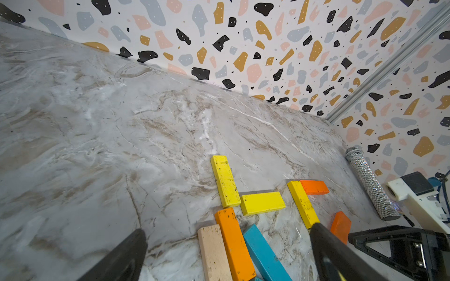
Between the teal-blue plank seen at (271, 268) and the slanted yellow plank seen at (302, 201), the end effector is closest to the teal-blue plank.
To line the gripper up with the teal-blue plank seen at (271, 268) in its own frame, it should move 67 mm right and 151 mm down.
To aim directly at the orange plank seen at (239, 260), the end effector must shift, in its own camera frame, down.
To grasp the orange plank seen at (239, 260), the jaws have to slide right.
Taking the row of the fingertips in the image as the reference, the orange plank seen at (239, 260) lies below it.
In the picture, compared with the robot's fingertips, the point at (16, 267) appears lower.
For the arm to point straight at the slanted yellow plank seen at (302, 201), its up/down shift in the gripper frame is 152 mm down.
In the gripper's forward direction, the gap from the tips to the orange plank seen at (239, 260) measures 60 mm.
